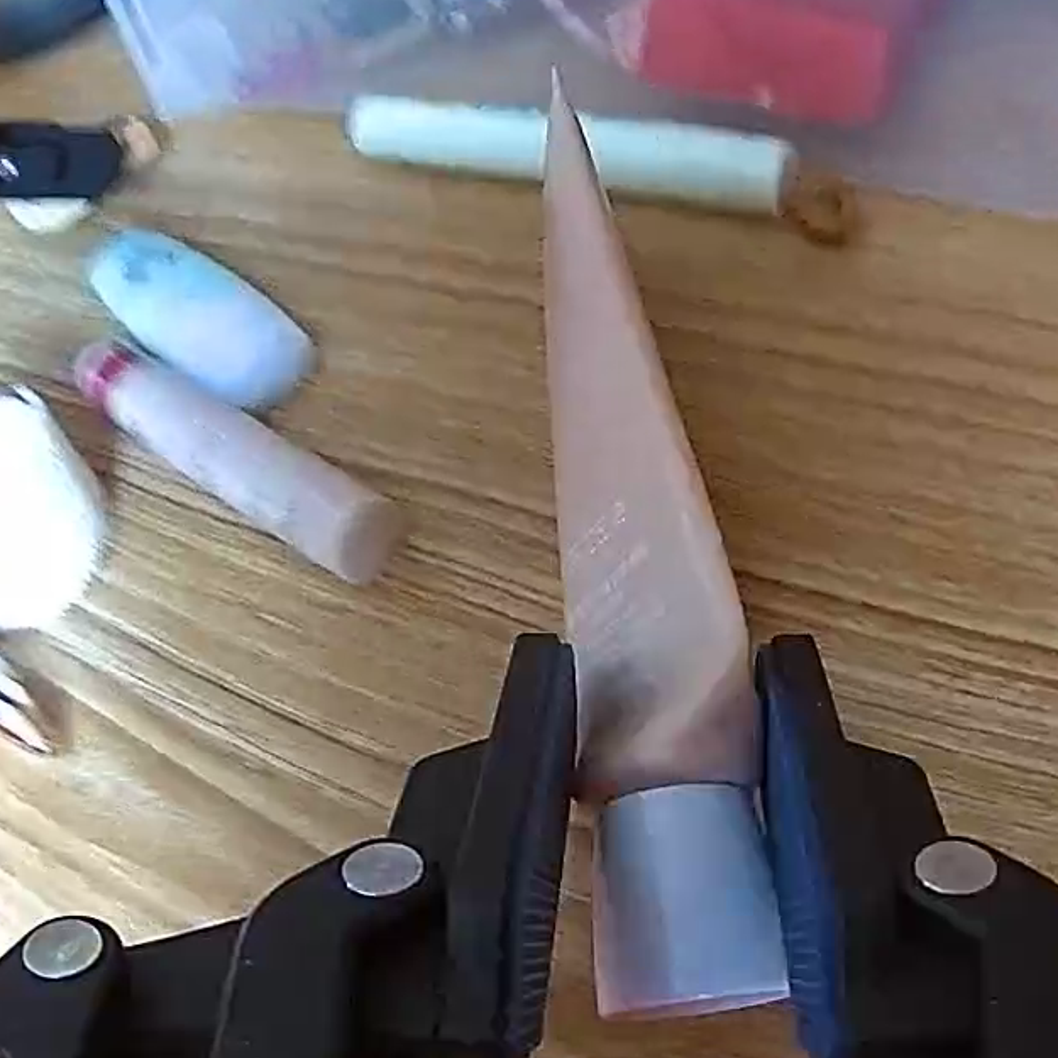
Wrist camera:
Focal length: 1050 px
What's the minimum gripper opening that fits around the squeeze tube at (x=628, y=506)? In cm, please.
2.1
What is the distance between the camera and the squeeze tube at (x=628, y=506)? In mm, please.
135
